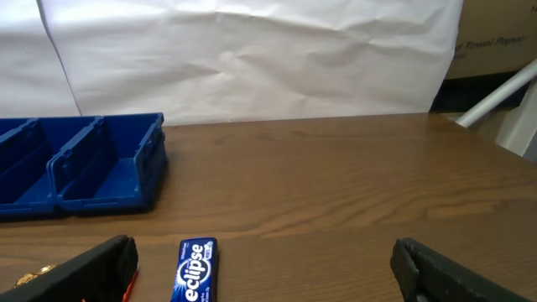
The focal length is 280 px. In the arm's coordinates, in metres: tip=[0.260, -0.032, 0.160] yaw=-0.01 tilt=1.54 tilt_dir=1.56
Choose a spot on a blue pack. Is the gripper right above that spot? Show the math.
Blue pack: at (195, 285)
Going straight down, the gripper lands: below the picture
Offset right in the picture ~ -0.068 m
Offset up in the picture ~ 0.082 m
Picture right, in the arm's axes = (cos(yaw), sin(yaw)) = (cos(-0.01), sin(-0.01)) = (1.000, -0.010)
Picture up, in the arm's axes = (-sin(yaw), cos(yaw)) = (0.010, 1.000)
Move = offset right * picture right + offset up * picture up = -0.068 * (1.000, -0.010) + 0.082 * (0.010, 1.000) = (-0.067, 0.083) m
Target = tip + move = (0.260, -0.032) + (-0.067, 0.083) = (0.193, 0.051) m
Length of the move = sqrt((-0.067)**2 + 0.083**2) = 0.107 m
Lined up (within 0.02 m)? 0.107 >= 0.02, so no
